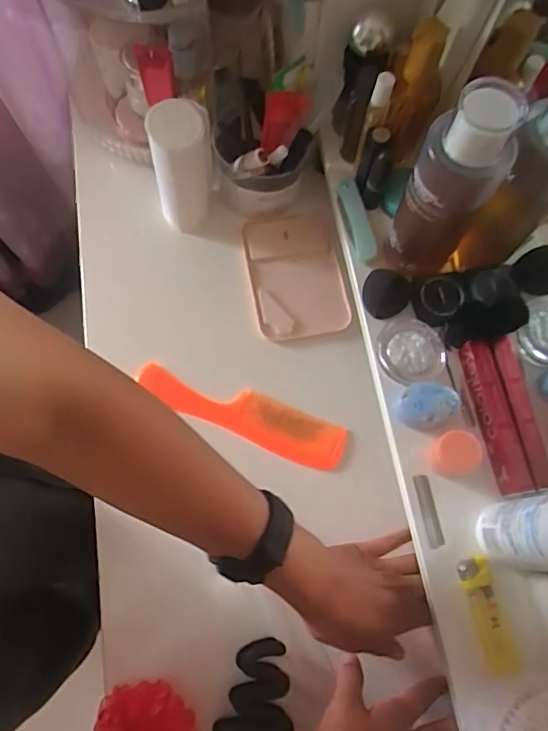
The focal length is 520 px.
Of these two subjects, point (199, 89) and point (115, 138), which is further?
point (115, 138)

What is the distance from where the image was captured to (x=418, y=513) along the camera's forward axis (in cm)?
44.4

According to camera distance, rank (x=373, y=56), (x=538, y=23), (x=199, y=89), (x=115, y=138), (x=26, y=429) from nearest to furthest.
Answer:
(x=26, y=429) < (x=538, y=23) < (x=373, y=56) < (x=199, y=89) < (x=115, y=138)

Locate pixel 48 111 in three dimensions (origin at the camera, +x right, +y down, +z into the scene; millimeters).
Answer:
(-347, -392, 803)

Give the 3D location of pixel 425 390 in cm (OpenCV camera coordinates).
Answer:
(12.7, 2.1, 43.6)

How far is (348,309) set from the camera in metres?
0.553

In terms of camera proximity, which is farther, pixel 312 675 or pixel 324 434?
pixel 324 434

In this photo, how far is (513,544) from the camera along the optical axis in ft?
1.191

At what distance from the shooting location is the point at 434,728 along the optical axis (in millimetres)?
395

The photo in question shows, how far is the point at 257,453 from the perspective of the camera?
512 millimetres

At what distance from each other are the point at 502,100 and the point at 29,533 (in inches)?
20.10

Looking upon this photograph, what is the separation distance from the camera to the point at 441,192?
1.249ft

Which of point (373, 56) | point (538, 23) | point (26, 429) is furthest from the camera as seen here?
point (373, 56)

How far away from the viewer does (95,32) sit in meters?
0.541

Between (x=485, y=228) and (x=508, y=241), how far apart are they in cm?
2.7

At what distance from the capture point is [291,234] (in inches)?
23.05

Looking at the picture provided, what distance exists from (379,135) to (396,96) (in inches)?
1.30

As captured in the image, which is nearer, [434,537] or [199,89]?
[434,537]

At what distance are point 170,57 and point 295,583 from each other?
465 millimetres

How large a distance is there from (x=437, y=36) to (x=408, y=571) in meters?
0.425

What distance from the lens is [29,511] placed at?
474mm

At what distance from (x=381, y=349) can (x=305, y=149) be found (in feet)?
0.701

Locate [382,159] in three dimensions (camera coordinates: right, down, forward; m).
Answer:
(0.097, -0.183, 0.463)
